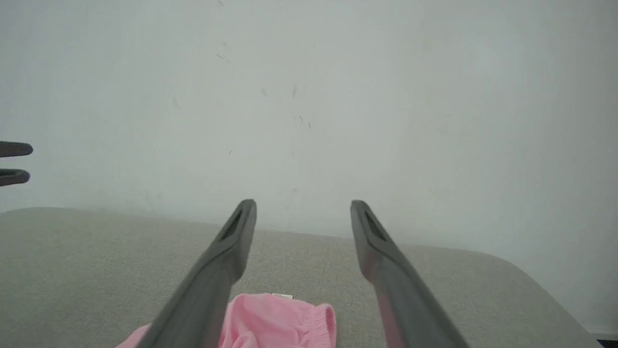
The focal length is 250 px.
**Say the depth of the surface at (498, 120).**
0.479 m

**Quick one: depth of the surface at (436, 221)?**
0.568 m

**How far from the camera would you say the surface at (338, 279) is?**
0.355 m

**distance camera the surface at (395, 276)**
0.070 m

